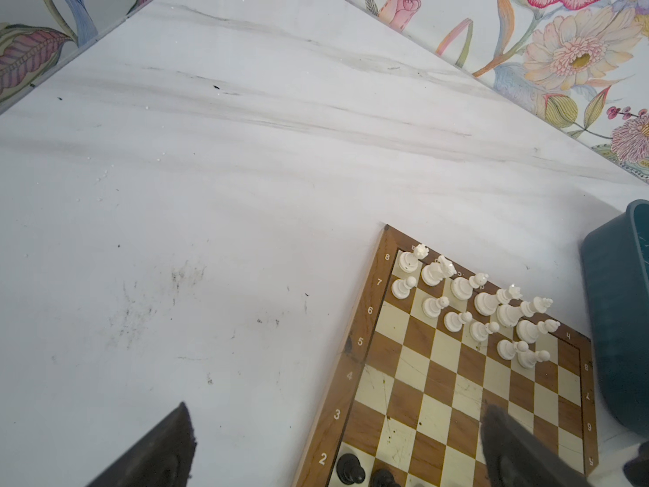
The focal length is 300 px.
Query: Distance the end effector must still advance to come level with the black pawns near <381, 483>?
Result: 4.4 cm
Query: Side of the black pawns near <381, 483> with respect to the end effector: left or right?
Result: right
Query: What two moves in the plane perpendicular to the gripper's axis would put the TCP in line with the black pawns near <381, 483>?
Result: 2.8 cm right, 11.5 cm down
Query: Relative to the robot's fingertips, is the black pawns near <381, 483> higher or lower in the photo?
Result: lower
